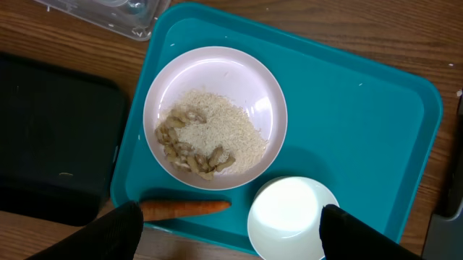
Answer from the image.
Say which of the white bowl @ (215, 69) and the teal tray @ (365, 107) is closer to the gripper's fingertips.

white bowl

How far ahead of the fingertips, along the gripper's axis, is the carrot? Give it in mm. Just the number.

154

What lateral offset separates the carrot from the gripper's fingertips? Give it in mm. Just the number. Use signs: + is left.

92

